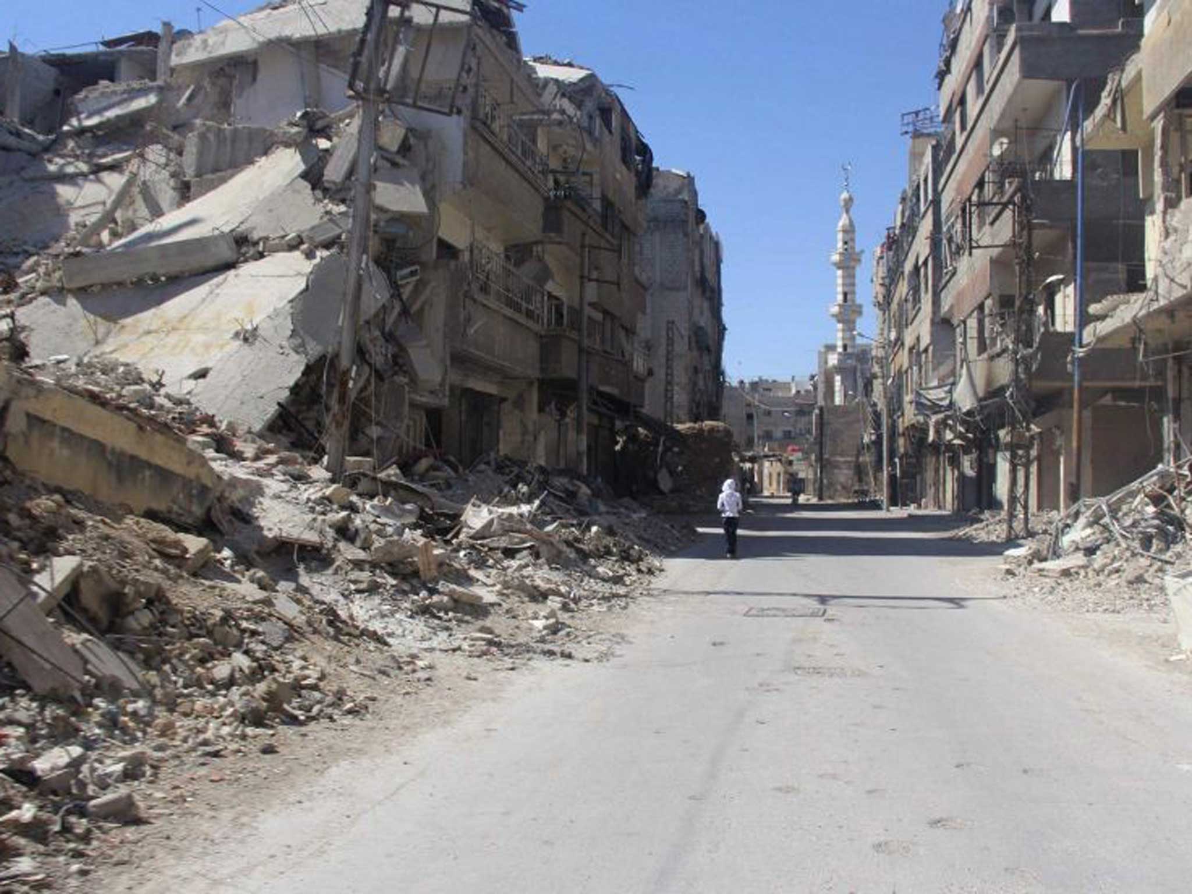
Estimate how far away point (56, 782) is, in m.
5.36
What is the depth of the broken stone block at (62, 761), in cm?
558.2
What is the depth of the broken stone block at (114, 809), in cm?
532.4
